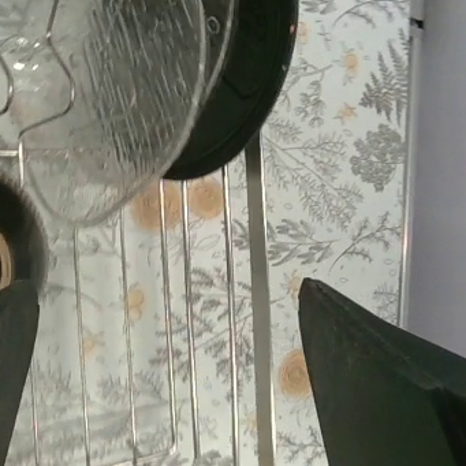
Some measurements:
Question: After going 5cm forward, am I still short of the black plate at (241, 101)?
A) Yes B) No
Answer: A) Yes

Question: how much further forward from the fingertips to the dish rack at (146, 429)
A) 4.5cm B) 11.8cm C) 2.8cm D) 7.3cm
Answer: A) 4.5cm

Question: With respect to the gripper, is the black plate at (241, 101) located on the left or on the right?
A) left B) right
Answer: B) right

